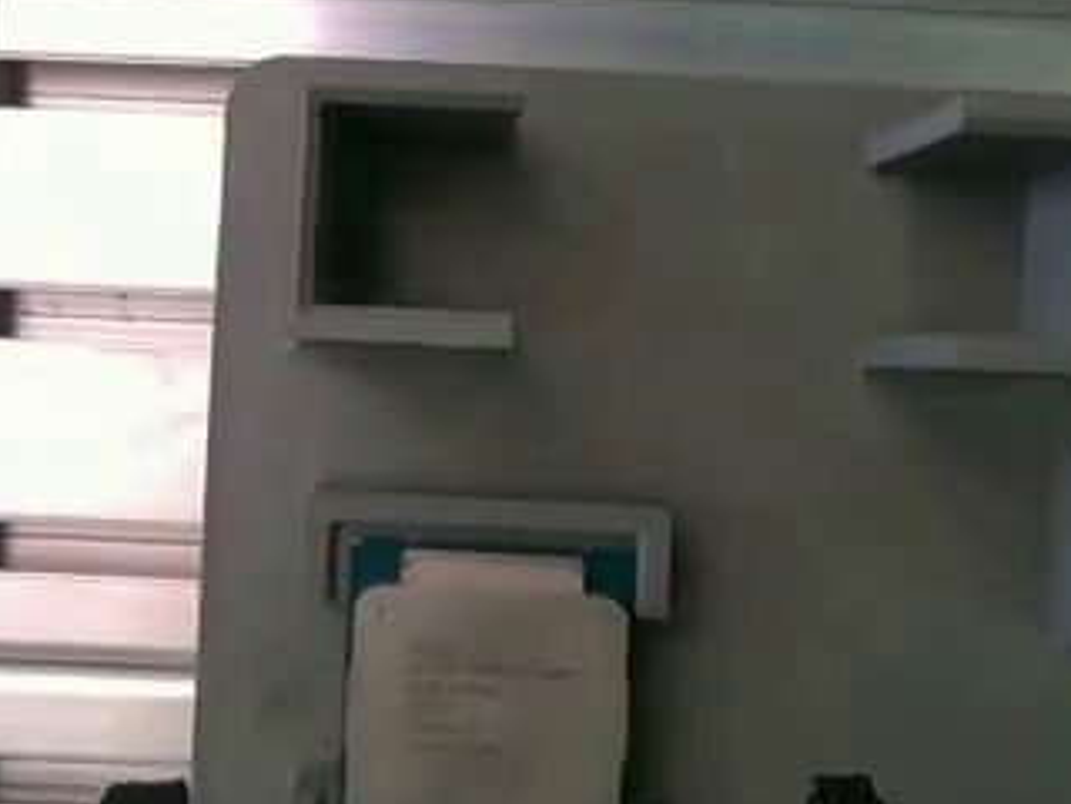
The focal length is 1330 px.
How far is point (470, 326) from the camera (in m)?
0.18
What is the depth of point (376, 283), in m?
0.22
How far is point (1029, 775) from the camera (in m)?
0.22
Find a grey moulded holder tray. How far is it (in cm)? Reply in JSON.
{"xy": [1049, 209], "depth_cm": 21.4}
